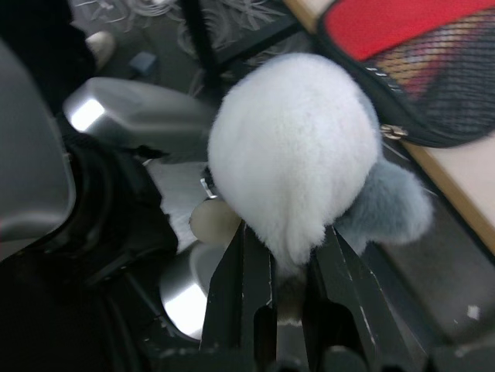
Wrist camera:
How wide must the gripper open to fit around the fluffy grey-white ball at pixel x=291, y=147? 1.8 inches.
